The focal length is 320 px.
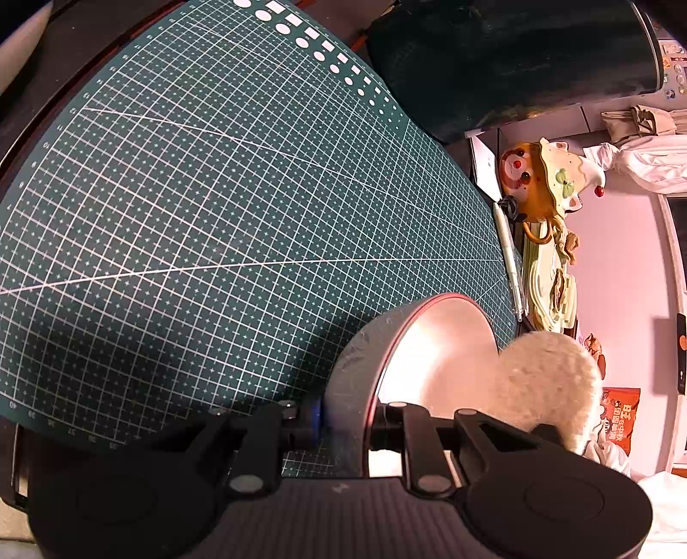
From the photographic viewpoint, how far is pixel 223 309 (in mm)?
150

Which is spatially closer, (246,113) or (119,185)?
(119,185)

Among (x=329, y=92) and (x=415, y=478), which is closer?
(x=415, y=478)

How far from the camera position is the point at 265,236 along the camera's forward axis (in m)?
0.17

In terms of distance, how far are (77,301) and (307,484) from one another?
0.12 meters

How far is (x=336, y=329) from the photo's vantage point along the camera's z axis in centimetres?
19.6

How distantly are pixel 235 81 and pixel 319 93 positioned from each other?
0.07 metres

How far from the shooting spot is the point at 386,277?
0.23 m

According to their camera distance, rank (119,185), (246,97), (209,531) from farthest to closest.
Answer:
(246,97)
(119,185)
(209,531)

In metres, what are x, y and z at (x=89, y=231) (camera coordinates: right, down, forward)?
(-0.116, -0.039, 0.103)

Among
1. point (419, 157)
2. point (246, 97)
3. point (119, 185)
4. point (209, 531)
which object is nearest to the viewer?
point (209, 531)

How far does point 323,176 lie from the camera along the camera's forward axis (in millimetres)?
191

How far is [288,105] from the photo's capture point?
172 mm

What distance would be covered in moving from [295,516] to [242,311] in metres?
0.12

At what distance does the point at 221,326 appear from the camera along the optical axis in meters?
0.15

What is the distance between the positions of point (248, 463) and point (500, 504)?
5.6cm

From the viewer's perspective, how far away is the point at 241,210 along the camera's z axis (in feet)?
0.51

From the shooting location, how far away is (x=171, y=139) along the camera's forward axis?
0.13 metres

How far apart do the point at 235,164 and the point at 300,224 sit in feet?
0.17

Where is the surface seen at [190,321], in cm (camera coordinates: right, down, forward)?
(-7.5, 0.1, 13.8)

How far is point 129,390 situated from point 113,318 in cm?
3.3

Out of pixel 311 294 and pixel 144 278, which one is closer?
pixel 144 278

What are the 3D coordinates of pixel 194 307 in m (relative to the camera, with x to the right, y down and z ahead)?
(-0.073, -0.005, 0.140)
